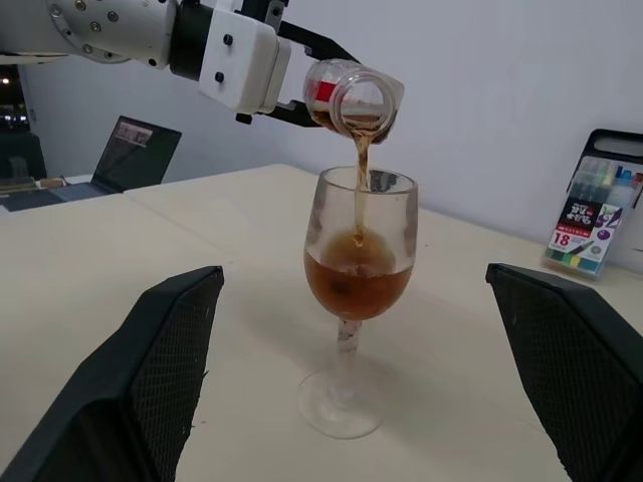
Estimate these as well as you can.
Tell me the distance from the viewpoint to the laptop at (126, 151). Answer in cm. About 111.0 cm from the camera.
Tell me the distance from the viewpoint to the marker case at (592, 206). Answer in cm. About 50.2 cm from the camera.
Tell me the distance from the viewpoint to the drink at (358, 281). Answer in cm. About 22.5 cm from the camera.
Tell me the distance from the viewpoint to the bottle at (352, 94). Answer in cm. About 22.2 cm from the camera.
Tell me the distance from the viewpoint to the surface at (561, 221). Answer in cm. About 51.8 cm from the camera.
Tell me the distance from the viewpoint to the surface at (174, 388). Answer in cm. About 7.1 cm from the camera.
